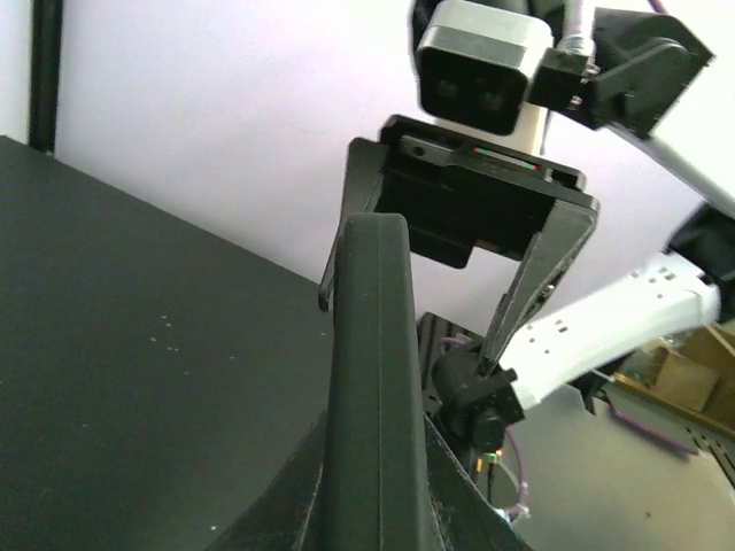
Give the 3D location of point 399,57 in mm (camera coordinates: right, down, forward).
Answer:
(41, -299, 609)

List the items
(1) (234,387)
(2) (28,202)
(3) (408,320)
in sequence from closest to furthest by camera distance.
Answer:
(3) (408,320) → (1) (234,387) → (2) (28,202)

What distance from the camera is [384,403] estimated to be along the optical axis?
0.202 feet

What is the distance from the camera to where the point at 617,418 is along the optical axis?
73.3 cm

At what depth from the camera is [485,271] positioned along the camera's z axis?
2.407 feet

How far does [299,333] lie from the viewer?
23.42 inches

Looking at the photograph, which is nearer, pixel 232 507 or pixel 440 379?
pixel 232 507

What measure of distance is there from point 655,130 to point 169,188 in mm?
695

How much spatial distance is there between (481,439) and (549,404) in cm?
32.7

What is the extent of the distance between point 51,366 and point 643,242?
759mm

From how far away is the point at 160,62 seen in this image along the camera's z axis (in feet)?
2.19

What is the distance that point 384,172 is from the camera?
21.2cm

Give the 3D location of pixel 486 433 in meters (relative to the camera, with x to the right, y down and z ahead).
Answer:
(0.107, 0.140, 0.408)

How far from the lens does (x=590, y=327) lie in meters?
0.41

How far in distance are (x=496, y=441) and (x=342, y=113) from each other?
481 millimetres

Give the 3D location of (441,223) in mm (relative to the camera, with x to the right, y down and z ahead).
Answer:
(38, -29, 237)

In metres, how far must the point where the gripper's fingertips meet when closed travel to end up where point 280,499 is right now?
0.04

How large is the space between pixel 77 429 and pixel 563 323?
437 millimetres

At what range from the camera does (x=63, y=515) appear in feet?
1.05

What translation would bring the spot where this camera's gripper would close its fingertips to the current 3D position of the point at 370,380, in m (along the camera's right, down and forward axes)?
(0.000, -0.019, -0.032)

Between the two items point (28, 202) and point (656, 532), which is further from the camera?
point (28, 202)

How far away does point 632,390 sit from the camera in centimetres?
274.4

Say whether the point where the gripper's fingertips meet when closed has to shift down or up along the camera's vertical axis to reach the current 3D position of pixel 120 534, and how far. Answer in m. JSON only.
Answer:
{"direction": "down", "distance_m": 0.153}

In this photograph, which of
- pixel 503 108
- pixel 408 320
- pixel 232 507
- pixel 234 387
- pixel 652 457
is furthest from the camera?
pixel 652 457

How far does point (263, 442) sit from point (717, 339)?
3045mm

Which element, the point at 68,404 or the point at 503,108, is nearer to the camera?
the point at 503,108

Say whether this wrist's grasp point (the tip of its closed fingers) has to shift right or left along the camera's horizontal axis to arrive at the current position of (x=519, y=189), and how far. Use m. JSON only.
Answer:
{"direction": "right", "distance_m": 0.068}
